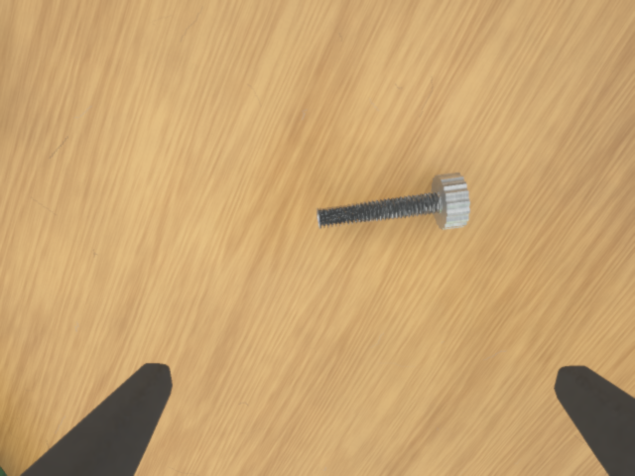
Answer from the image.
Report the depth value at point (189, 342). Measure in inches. 6.3 in
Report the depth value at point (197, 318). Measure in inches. 6.2 in
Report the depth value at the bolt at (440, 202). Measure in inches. 5.0 in
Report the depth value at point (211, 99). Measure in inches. 5.1 in
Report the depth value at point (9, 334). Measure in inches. 6.3 in
